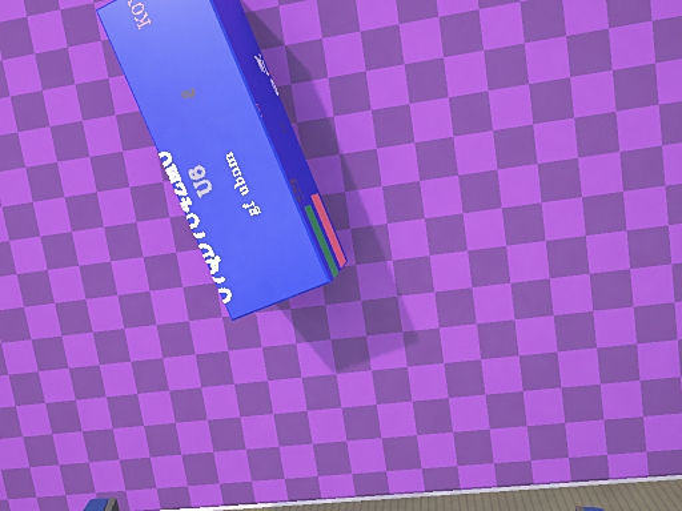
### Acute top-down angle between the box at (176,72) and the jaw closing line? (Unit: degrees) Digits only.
67

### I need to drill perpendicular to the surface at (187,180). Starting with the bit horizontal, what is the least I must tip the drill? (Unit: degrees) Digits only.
90

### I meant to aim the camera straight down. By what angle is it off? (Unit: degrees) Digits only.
12

